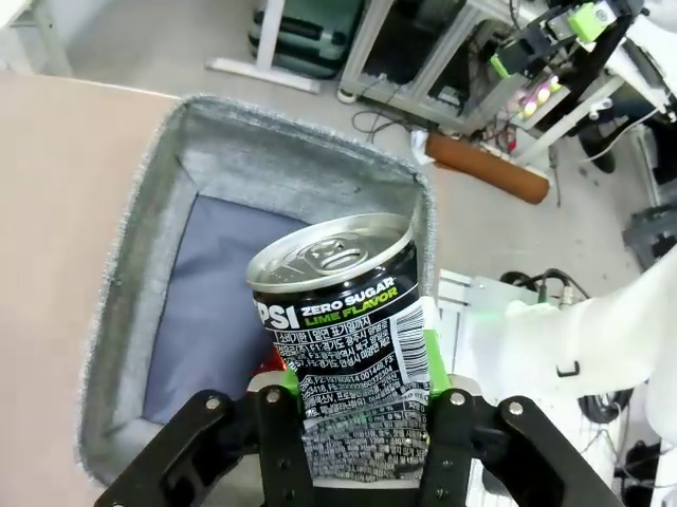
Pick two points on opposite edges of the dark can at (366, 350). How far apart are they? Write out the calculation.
Physical size ≈ 4.1 cm
Opposite edges: (286, 364), (424, 341)
Size in pixels = √((424 − 286)² + (364 − 341)²) = 140 px
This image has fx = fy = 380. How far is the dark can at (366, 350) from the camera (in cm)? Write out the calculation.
Depth = focal length × physical size ÷ size in pixels = 380 × 4.1 ÷ 140 = 11.1 cm
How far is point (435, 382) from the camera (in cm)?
11.4
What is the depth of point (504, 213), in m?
1.292
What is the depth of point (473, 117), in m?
1.178
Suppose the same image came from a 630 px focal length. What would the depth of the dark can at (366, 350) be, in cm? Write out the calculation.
Depth = focal length × physical size ÷ size in pixels = 630 × 4.1 ÷ 140 = 18.4 cm
